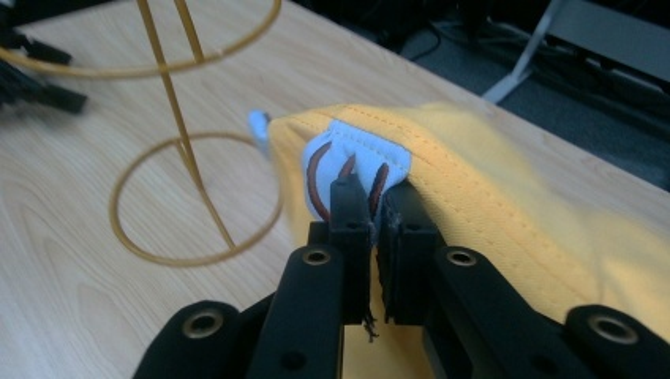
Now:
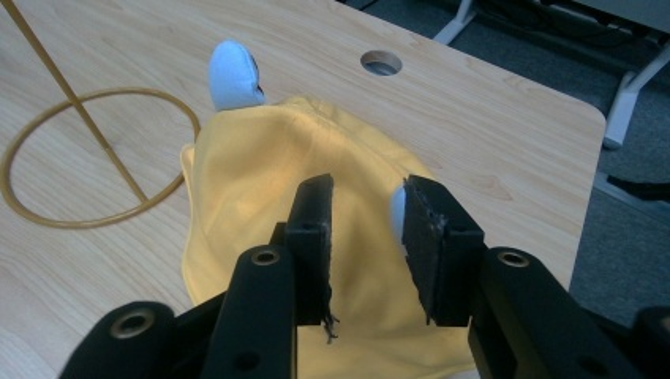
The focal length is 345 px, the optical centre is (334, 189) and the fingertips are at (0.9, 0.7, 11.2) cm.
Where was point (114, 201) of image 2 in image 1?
[205, 242]
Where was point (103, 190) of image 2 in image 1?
[195, 230]
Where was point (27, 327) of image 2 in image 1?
[123, 358]
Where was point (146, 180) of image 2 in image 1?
[234, 226]
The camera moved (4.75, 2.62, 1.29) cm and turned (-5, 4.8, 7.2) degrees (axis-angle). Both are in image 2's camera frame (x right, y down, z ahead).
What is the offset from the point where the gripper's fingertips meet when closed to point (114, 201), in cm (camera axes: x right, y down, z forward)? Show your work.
In image 1: (205, 242)
Lens distortion: small
Corrected for the turn = (205, 242) rotated by (5, -4.8, -7.2) degrees = (179, 231)
Disparity in x = 179 - 114 = 65 px
Pixels from centre = 179 - 334 = -155 px
Depth = (focal length · move right - pixels from centre · move ahead) / disparity = (345 · 4.75 - (-155) · 1.29) / 65 = (1638.75 - (-199.95)) / 65 = 1838.7 / 65 = 28.3 cm
Right of the camera ≈ -18.2 cm
Down from the camera ≈ 1.0 cm
Offset = (right, down, depth) - fingertips = (-18.2, 1.0, 28.3) - (0.9, 0.7, 11.2) = (-19.1, 0.3, 17.1) cm
If I closed now, would that point be between the fingertips? no
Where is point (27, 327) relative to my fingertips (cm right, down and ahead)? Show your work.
In image 1: (123, 358)
Lens distortion: small
Corrected for the turn = (123, 358) rotated by (5, -4.8, -7.2) degrees = (113, 357)
Disparity in x = 113 - 27 = 86 px
Pixels from centre = 113 - 334 = -221 px
Depth = (focal length · move right - pixels from centre · move ahead) / disparity = (345 · 4.75 - (-221) · 1.29) / 86 = (1638.75 - (-285.09)) / 86 = 1923.84 / 86 = 22.4 cm
Right of the camera ≈ -20.1 cm
Down from the camera ≈ 9.1 cm
Offset = (right, down, depth) - fingertips = (-20.1, 9.1, 22.4) - (0.9, 0.7, 11.2) = (-21.0, 8.4, 11.2) cm
If I closed now, would that point be between the fingertips? no
